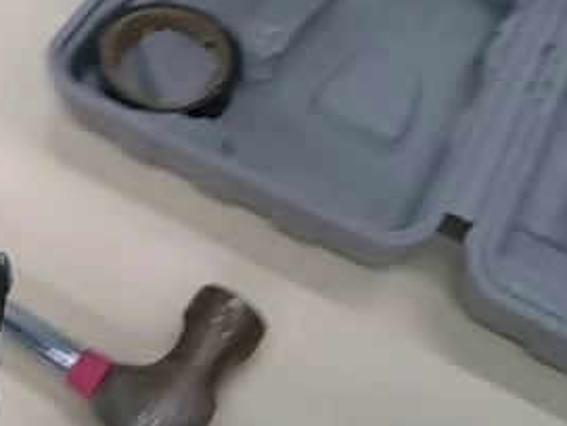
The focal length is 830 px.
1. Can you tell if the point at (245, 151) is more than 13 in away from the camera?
no
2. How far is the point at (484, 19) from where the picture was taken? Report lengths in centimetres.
26.9 cm
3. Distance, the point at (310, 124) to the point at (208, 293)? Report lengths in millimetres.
63 mm
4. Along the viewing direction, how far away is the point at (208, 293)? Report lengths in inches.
8.2 in
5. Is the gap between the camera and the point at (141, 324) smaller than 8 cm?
no
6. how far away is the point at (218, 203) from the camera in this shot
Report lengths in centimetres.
23.1 cm
